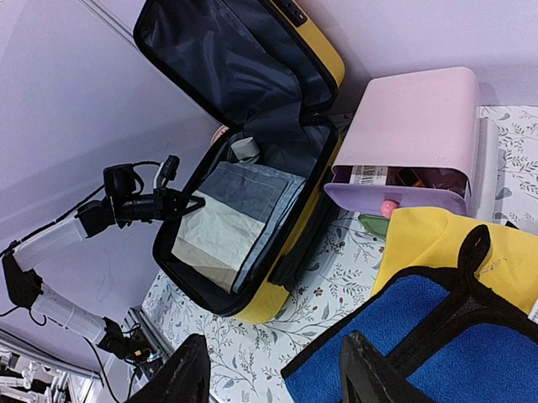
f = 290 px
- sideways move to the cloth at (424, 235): 10.9 centimetres right
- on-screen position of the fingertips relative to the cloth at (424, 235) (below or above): below
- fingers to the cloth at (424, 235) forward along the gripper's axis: 9.2 centimetres
